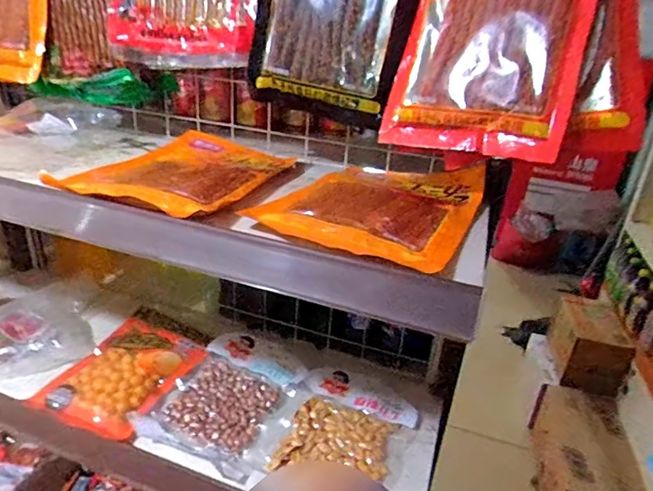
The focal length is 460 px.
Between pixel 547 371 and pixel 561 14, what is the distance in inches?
74.13

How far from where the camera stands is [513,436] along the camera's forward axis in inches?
81.12

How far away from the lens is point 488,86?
1.588 ft

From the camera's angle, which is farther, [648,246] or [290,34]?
[648,246]

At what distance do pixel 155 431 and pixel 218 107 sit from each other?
56.3 centimetres

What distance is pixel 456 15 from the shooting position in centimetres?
50.9

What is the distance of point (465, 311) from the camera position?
35.0 centimetres

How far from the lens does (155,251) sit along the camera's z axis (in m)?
0.419

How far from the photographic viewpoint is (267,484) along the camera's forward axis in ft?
1.815

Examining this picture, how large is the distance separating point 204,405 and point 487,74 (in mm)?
566

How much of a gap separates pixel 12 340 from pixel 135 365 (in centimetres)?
20.8

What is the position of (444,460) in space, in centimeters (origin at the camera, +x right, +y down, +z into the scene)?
(53.5, 97.1, 208.8)

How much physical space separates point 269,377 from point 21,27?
0.627 metres

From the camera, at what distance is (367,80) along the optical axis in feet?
1.839

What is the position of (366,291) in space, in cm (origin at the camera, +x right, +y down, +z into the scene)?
(3.2, 3.6, 36.8)

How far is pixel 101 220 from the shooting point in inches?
16.79

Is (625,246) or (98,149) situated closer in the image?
(98,149)

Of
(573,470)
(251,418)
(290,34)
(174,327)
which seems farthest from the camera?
(573,470)

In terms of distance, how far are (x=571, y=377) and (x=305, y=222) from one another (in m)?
1.962

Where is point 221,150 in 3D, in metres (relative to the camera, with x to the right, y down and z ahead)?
(-0.154, -0.138, 0.676)

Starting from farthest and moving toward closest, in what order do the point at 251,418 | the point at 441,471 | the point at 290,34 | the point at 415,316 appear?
the point at 441,471, the point at 251,418, the point at 290,34, the point at 415,316

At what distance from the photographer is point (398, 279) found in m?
0.360
